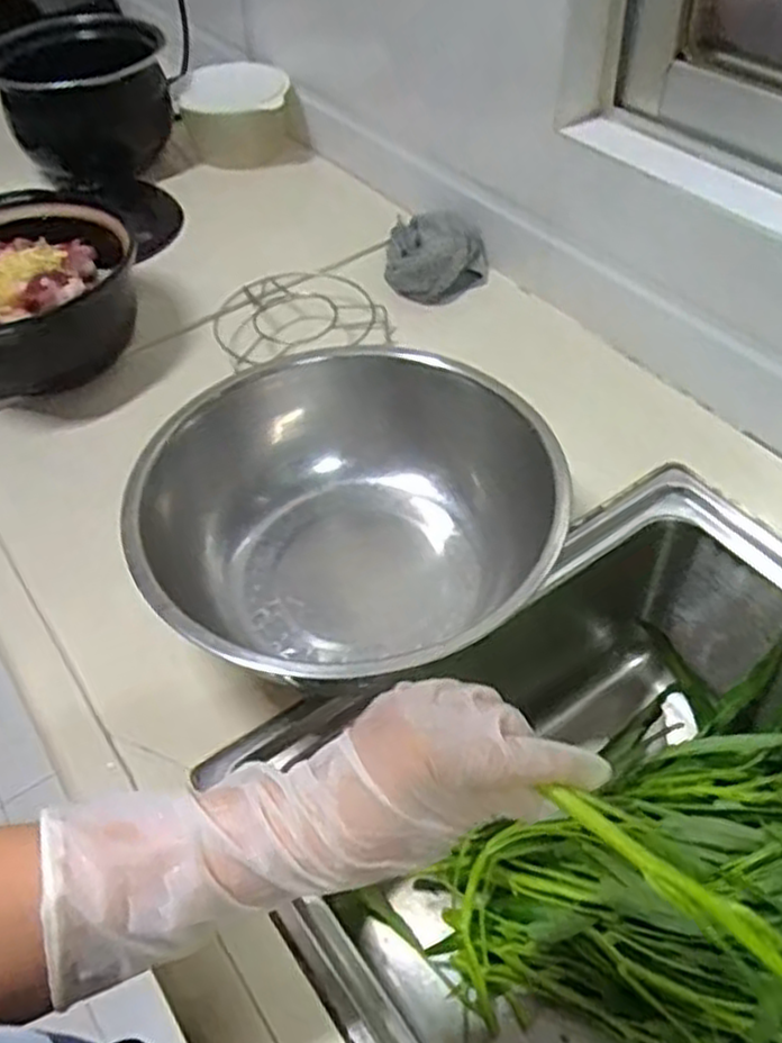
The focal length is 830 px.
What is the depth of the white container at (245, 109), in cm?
102.7
